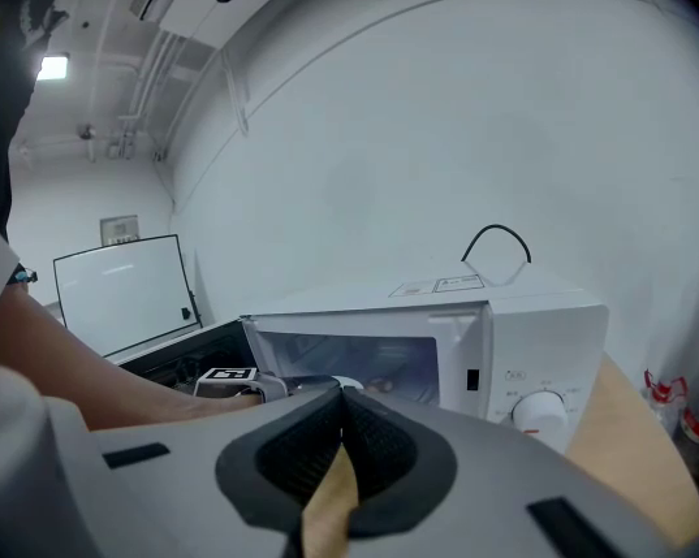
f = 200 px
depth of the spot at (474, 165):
523 millimeters
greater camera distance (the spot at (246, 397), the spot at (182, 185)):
The spot at (182, 185)
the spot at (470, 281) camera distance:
186 millimeters
